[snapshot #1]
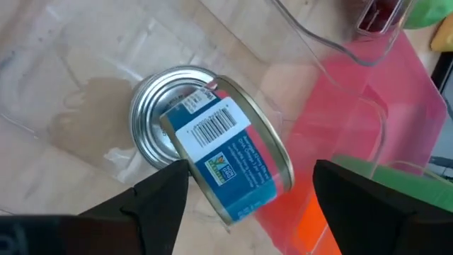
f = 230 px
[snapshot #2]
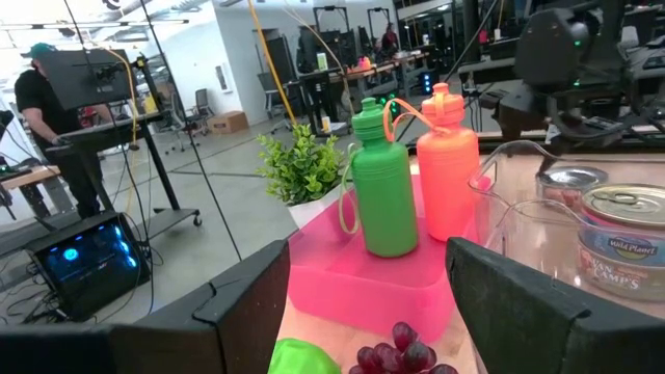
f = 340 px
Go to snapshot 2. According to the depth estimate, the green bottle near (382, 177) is 0.383 m from the camera.
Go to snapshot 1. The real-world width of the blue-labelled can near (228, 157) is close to 0.043 m.
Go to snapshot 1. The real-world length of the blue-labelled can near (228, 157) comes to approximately 0.066 m.
